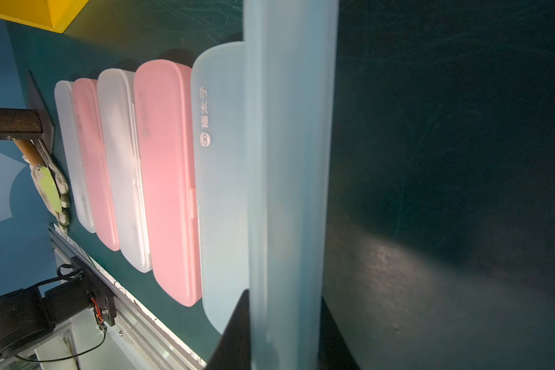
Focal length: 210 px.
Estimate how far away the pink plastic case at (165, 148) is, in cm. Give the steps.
Physical size ≈ 21.4 cm
Edge pixels: (161, 60), (172, 297)
Apparent size = √((172 − 161)² + (297 − 60)²) = 237 px
Depth = focal length × physical size / apparent size = 210 × 21.4 / 237 = 19.0 cm
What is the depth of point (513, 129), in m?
0.087
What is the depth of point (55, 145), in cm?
42.7
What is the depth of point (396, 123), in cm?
10.8
